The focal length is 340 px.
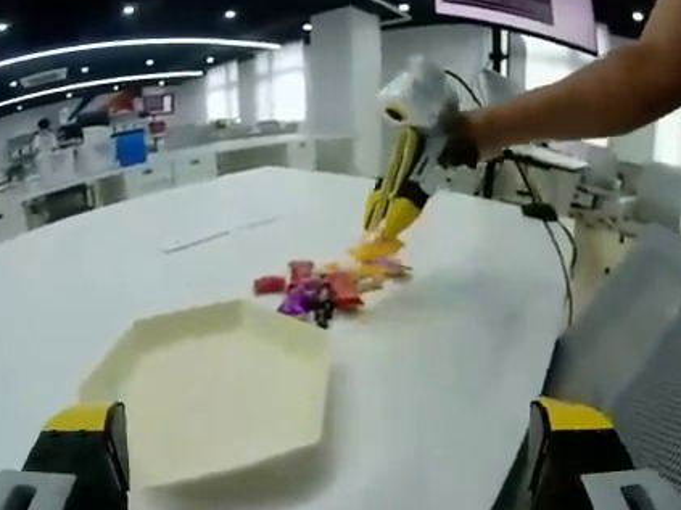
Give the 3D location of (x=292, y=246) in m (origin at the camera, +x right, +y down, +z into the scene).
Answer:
(-0.081, -0.014, 0.570)

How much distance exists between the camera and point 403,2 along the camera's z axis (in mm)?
3695

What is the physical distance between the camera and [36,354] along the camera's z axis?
26.3cm

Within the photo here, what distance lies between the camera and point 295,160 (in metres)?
3.246

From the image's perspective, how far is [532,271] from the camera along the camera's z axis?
48.0 cm

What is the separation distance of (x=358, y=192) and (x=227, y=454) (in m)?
0.822

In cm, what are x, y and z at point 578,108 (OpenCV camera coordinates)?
(26.2, -15.9, 27.8)

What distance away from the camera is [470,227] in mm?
670

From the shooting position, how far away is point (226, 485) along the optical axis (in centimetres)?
17.7

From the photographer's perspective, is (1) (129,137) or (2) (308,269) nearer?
(2) (308,269)

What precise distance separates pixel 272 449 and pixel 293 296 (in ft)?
0.629

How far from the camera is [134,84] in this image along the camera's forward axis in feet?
17.071

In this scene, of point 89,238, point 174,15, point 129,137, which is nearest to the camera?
point 89,238

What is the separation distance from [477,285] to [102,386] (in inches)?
17.79

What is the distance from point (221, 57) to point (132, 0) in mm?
2844

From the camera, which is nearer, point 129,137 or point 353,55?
point 129,137

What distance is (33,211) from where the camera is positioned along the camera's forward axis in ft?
5.873

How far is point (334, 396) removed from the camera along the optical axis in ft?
0.861

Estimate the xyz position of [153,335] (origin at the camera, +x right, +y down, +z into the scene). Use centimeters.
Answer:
(-18.6, 8.0, 29.7)

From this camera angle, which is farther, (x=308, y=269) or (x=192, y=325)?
(x=308, y=269)

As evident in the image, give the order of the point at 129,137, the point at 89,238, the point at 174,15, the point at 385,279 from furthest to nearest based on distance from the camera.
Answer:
the point at 174,15
the point at 129,137
the point at 89,238
the point at 385,279

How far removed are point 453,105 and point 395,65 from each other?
527.0 centimetres

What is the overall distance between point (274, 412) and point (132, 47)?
659.9cm
